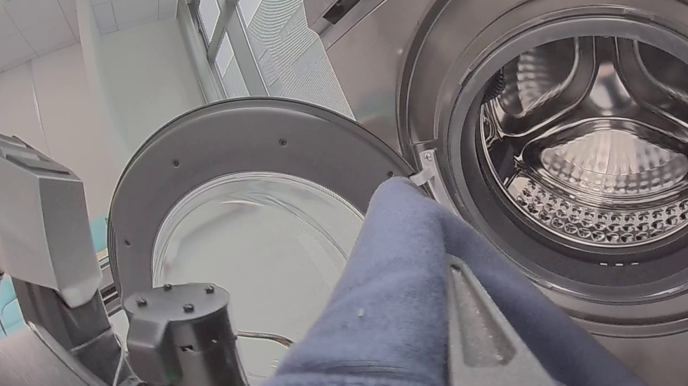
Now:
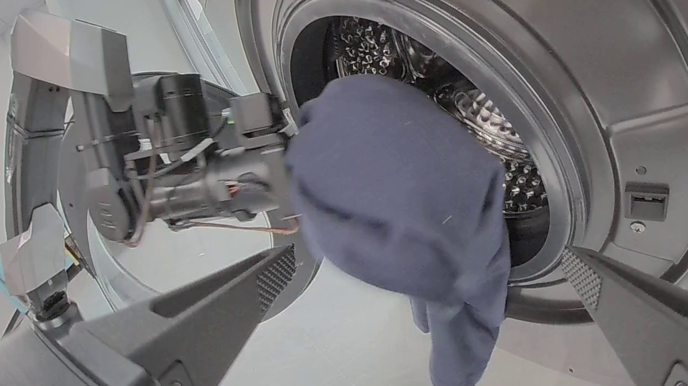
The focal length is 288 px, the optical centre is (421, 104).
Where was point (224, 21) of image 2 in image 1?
[364, 54]
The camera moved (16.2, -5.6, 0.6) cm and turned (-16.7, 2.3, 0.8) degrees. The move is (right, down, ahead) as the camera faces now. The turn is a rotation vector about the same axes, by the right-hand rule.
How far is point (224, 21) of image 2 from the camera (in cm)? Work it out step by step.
Match in image 1: (364, 54)
Lens distortion: too large to triangulate
Depth by eye ≈ 31.3 cm
